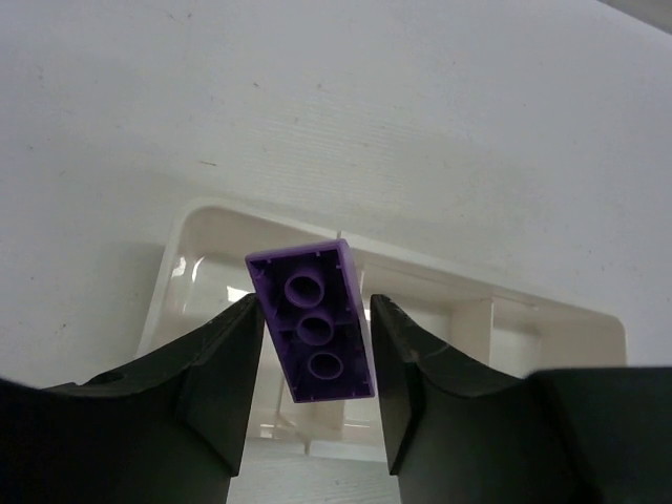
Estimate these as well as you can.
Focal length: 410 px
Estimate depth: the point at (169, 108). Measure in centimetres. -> 24.0
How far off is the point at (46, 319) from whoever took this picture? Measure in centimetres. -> 19.5
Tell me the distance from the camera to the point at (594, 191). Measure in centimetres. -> 36.8
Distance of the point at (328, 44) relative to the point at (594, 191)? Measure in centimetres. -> 26.8
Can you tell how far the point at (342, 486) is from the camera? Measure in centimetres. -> 23.0
